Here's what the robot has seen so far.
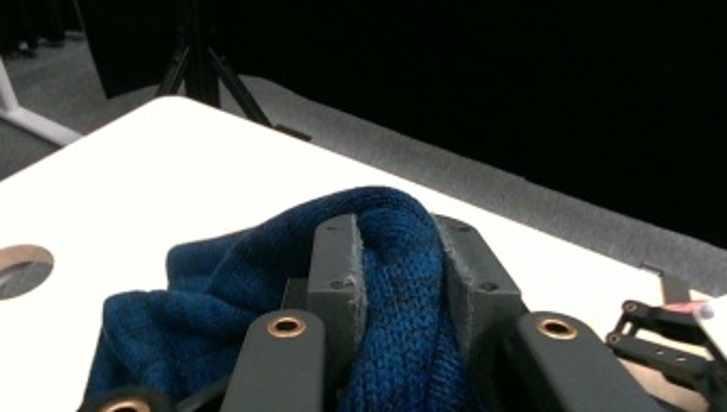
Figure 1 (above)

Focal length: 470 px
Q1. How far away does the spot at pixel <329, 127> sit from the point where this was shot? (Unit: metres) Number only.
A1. 1.64

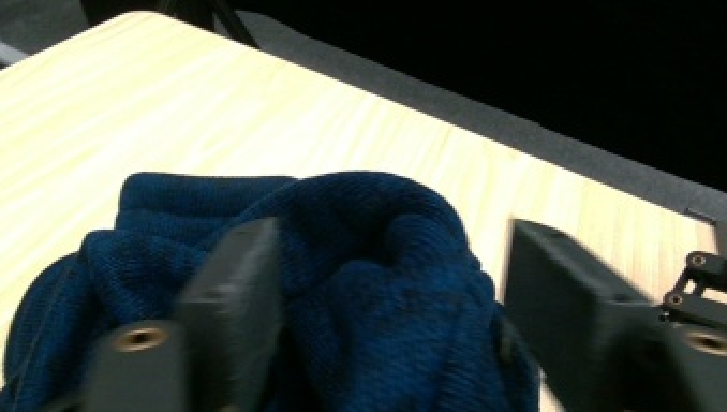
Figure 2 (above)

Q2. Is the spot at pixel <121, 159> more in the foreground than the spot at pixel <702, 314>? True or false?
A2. False

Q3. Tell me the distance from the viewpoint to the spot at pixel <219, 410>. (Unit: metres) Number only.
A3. 0.07

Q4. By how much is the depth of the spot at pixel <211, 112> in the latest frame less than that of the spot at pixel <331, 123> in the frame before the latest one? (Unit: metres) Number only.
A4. 1.33

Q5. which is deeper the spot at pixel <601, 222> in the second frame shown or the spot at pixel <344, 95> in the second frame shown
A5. spot at pixel <344, 95> in the second frame shown

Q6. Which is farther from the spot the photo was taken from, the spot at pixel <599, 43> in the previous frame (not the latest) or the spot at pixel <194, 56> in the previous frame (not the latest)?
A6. spot at pixel <194, 56> in the previous frame (not the latest)

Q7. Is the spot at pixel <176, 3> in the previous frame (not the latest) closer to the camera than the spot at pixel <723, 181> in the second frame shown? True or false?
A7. False

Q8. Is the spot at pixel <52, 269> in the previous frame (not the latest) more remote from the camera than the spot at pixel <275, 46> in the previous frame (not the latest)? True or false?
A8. False

